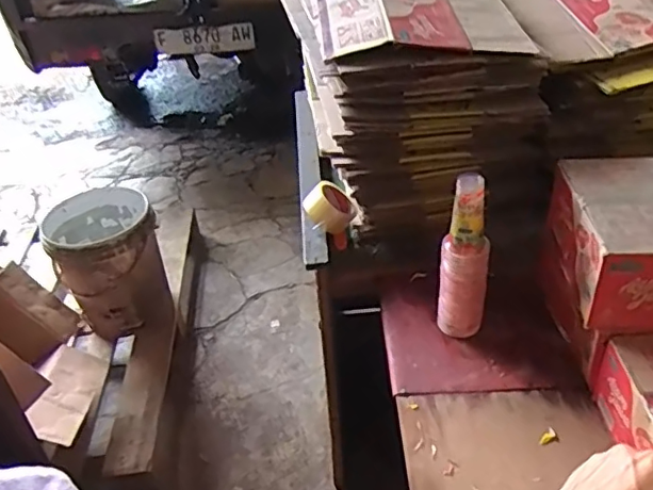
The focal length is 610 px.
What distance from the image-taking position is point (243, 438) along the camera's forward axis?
1.658 meters

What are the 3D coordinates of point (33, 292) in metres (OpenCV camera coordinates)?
(-0.712, 0.115, 1.492)

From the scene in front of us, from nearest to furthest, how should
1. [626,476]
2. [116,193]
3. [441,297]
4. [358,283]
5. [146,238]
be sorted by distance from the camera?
[626,476] → [441,297] → [358,283] → [146,238] → [116,193]

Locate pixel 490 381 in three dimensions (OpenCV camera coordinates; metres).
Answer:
(0.253, 0.211, 0.929)

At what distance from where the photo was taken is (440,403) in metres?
0.907

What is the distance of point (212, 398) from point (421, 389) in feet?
3.306

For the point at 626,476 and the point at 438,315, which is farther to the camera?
the point at 438,315

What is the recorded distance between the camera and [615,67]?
1026 mm

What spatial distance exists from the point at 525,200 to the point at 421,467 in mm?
518

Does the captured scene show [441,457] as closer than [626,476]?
No

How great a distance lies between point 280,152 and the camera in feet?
9.545

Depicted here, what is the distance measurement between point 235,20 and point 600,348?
2.201 m

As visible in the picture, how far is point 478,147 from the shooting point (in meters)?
1.062

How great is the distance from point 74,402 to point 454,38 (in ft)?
3.581

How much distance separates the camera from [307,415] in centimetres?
171.8

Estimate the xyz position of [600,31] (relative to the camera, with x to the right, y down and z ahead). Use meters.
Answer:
(0.495, -0.386, 1.083)

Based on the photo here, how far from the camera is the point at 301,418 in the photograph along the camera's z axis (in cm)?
172.2

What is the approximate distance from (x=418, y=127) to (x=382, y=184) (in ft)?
0.393

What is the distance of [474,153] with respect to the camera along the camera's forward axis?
106.5cm

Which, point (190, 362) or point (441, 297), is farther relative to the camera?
point (190, 362)

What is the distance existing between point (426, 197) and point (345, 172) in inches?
6.43

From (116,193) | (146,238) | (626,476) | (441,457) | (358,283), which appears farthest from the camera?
(116,193)

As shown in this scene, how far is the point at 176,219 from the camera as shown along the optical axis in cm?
221.2
